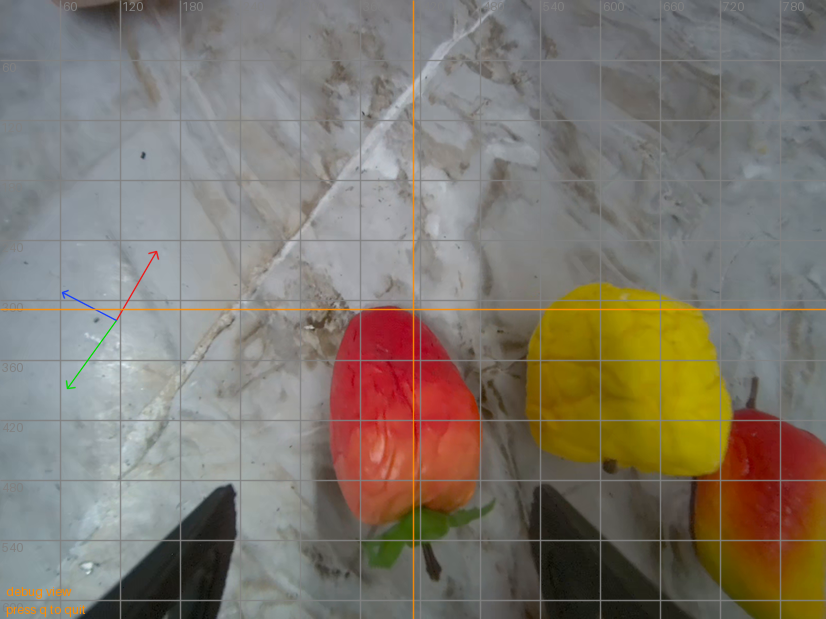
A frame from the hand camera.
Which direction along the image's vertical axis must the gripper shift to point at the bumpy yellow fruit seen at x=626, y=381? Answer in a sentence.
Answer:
Shift up, then it points at the bumpy yellow fruit seen at x=626, y=381.
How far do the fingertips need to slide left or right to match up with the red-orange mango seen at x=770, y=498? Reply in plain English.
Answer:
Roughly 157 millimetres to the right for the red-orange mango seen at x=770, y=498.
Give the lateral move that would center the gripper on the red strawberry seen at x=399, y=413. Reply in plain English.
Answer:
7 millimetres to the right to line up with the red strawberry seen at x=399, y=413.
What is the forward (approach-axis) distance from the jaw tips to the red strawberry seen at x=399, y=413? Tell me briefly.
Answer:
22 millimetres from the fingertips.
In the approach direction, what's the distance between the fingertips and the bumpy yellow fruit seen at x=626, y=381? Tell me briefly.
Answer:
Looks like 27 millimetres.
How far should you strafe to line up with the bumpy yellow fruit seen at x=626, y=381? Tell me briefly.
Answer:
Approximately 79 millimetres to the right.
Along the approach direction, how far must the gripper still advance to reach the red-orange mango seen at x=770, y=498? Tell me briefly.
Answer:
About 28 millimetres along the axis.
